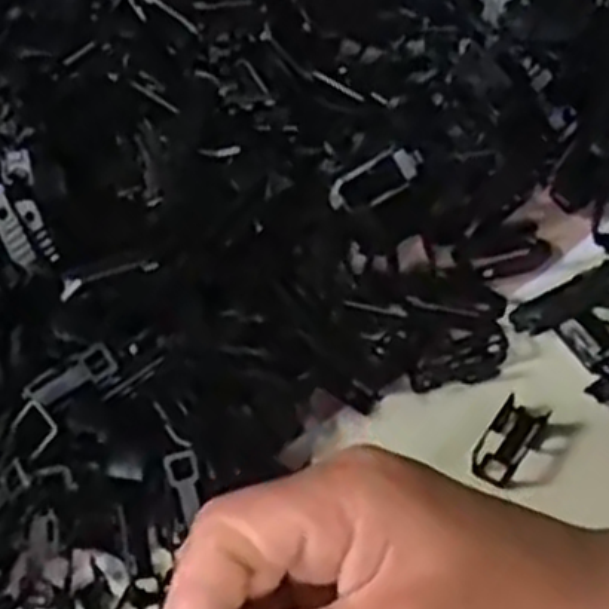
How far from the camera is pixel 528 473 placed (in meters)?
0.428

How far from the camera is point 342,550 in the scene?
27.5 cm

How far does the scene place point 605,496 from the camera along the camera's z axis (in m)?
0.422

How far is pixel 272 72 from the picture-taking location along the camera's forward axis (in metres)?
0.592

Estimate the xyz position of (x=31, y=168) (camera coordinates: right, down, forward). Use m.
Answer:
(-0.125, -0.062, 0.493)

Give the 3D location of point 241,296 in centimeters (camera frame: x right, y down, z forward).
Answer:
(-2.9, -0.3, 48.1)

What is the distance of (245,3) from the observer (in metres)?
0.614

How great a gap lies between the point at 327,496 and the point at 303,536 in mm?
12

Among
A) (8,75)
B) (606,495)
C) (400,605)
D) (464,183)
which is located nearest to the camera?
(400,605)

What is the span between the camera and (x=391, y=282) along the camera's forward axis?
49.5 centimetres

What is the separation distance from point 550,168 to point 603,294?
0.301 ft

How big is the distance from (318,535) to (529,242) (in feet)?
0.920

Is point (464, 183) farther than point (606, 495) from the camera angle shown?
Yes

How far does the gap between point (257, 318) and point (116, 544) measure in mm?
118

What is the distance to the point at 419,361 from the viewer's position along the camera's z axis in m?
0.471

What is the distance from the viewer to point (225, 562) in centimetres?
27.4

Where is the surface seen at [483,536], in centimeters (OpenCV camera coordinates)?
(4.9, 6.4, 27.8)

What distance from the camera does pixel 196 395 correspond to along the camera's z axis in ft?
1.443

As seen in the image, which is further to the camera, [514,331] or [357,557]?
[514,331]

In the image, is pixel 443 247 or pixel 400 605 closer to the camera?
pixel 400 605

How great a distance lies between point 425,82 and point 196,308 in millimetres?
202

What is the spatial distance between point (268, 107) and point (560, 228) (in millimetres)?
171

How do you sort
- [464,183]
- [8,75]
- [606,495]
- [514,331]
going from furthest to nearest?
[8,75] → [464,183] → [514,331] → [606,495]
